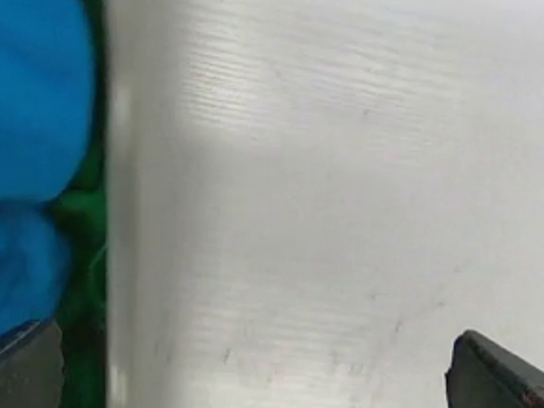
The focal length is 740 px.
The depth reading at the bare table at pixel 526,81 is twenty-seven centimetres.
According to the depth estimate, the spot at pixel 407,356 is twenty-nine centimetres from the camera.
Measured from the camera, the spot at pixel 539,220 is twenty-eight centimetres away.
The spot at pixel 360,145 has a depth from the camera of twenty-eight centimetres.
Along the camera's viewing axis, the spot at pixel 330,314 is twenty-nine centimetres out.
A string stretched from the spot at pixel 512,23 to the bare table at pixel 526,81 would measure two centimetres.
